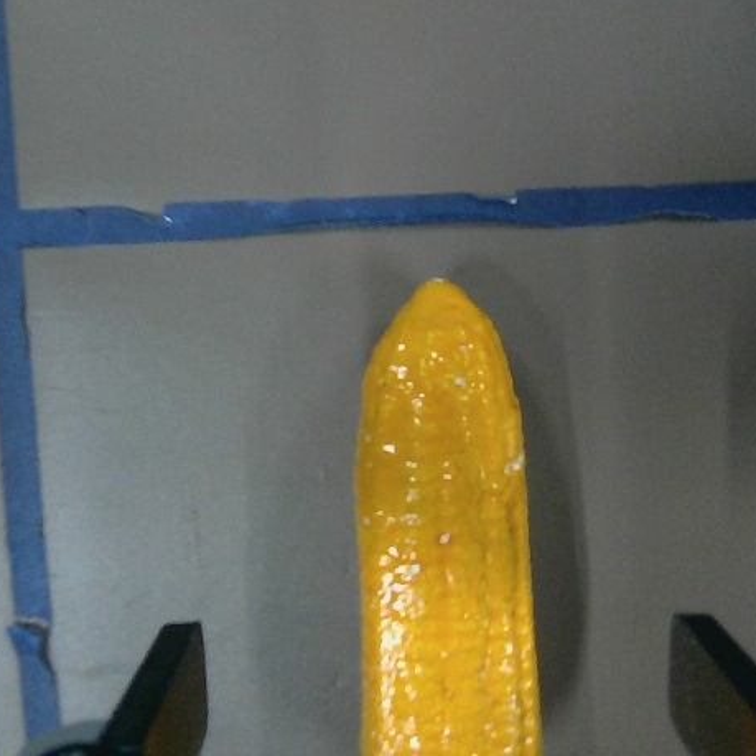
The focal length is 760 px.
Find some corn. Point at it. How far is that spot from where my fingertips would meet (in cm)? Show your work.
Where the fingertips would meet: at (433, 641), depth ~ 16.0 cm
Corn: at (443, 529), depth ~ 16.9 cm
Forward = object depth - fingertip depth = 16.9 - 16.0 = 0.9 cm
Right of the fingertips ~ 0.3 cm
Down from the fingertips ~ -2.1 cm
Distance = sqrt(forward**2 + right**2 + down**2) = sqrt(0.9**2 + 0.3**2 + (-2.1)**2) = 2.3 cm
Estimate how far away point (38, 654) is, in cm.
20.5
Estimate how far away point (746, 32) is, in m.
0.19
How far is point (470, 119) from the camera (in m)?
0.19
